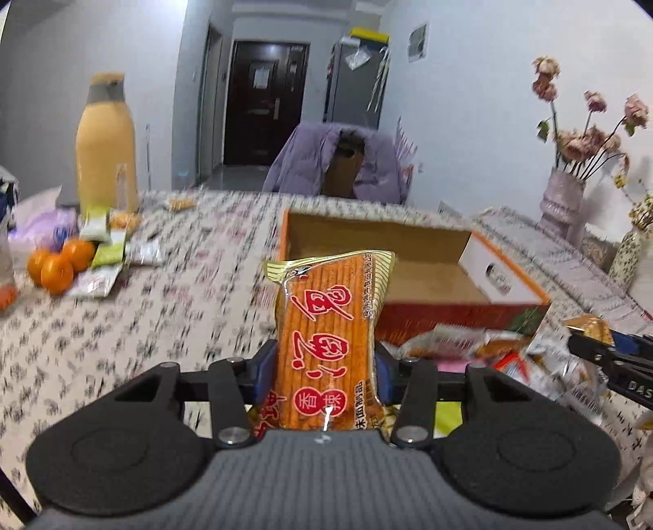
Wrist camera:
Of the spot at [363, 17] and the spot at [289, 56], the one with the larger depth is the spot at [289, 56].
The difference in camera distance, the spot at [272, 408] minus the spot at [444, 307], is -15 centimeters.
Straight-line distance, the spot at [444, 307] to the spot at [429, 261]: 25 centimeters.
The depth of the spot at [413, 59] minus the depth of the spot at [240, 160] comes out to -251 centimeters.
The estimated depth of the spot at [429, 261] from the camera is 51 centimeters.
